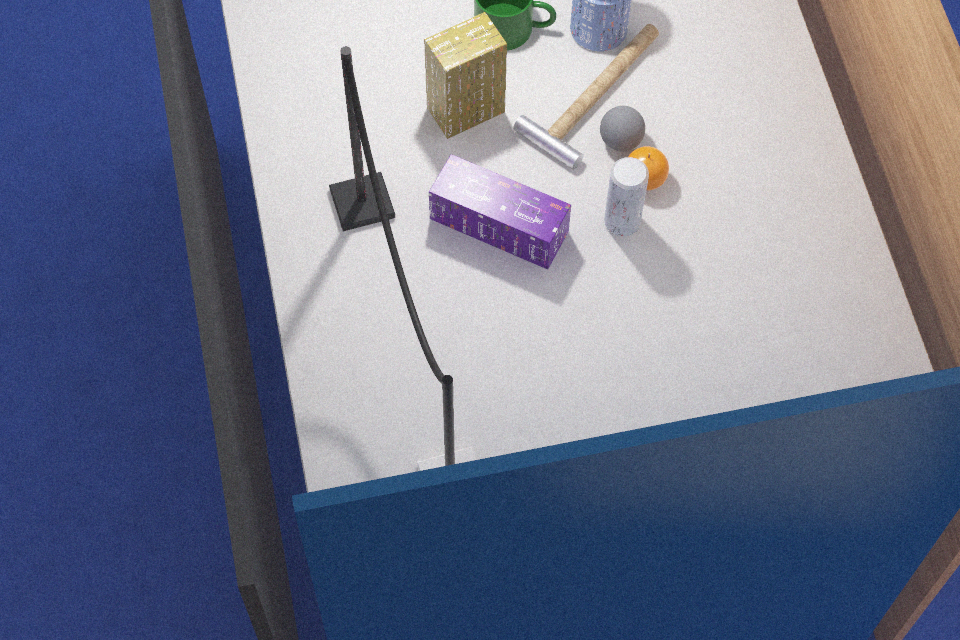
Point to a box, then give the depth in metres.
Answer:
[499,211], 2.382 metres

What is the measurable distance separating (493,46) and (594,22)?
0.213m

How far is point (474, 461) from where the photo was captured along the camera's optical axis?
1.913m

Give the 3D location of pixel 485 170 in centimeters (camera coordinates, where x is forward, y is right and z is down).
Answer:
(241.3, 0.8, -21.1)

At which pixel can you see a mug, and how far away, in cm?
(514, 18), 253.5 cm

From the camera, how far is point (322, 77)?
2.577m

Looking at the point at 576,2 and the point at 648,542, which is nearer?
the point at 648,542

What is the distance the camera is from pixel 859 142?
2.683 m

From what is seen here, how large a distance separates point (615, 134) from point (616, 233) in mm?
147

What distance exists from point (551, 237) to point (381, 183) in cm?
27.9

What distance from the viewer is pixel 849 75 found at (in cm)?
267.2

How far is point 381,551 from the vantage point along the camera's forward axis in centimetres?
205.2

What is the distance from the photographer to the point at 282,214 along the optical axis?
8.093 feet

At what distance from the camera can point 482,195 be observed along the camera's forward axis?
2394mm

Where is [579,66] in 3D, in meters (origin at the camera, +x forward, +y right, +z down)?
(2.589, 0.151, -0.385)

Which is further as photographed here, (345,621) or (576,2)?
(576,2)

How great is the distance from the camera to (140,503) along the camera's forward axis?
3.196 m

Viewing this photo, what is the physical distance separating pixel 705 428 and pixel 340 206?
0.751 metres

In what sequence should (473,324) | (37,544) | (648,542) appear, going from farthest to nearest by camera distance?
(37,544) > (473,324) > (648,542)
